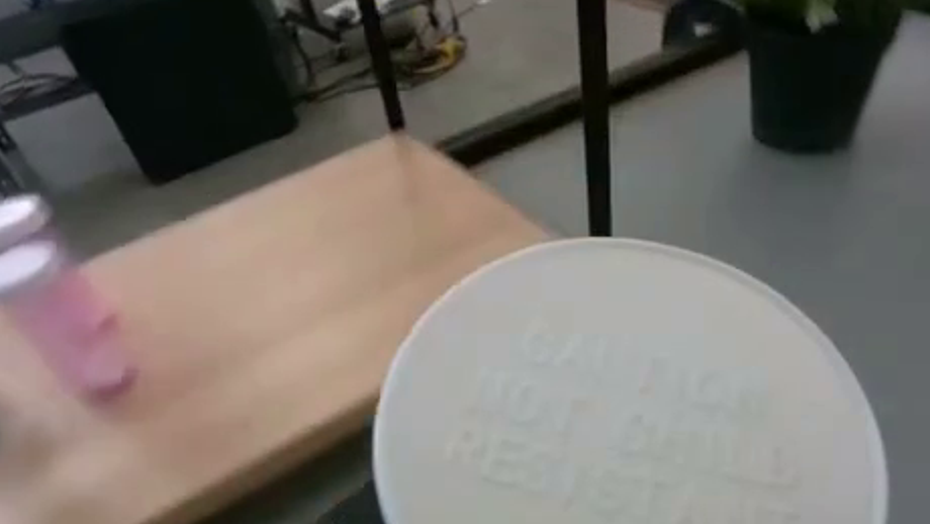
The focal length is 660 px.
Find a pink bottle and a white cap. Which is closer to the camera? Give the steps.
Pink bottle: pixel (53, 304), depth ≈ 24.9 cm
White cap: pixel (633, 466), depth ≈ 6.3 cm
Compare the depths: 6.3 < 24.9
Closer to the camera: white cap
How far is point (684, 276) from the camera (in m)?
0.075
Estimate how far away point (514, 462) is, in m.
0.064
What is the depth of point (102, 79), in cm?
204.4
